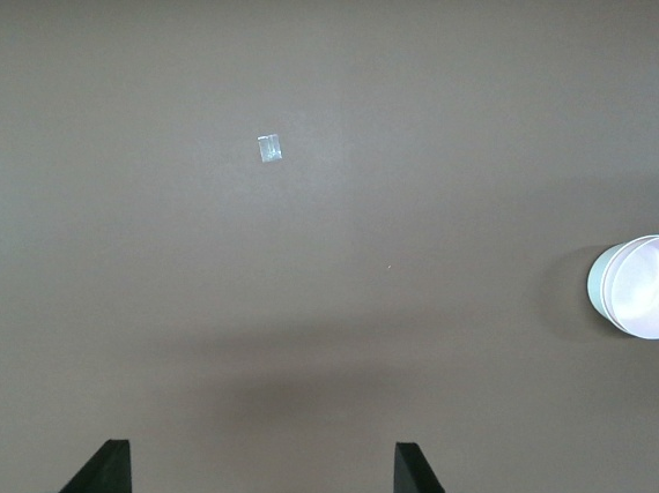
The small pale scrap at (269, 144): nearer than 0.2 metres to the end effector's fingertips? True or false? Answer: False.
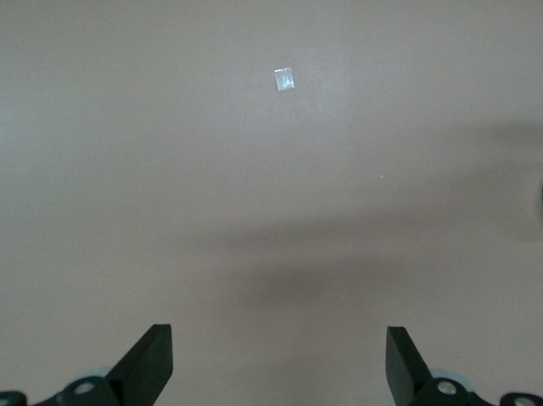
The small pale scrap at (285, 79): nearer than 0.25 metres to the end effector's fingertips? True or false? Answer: False.
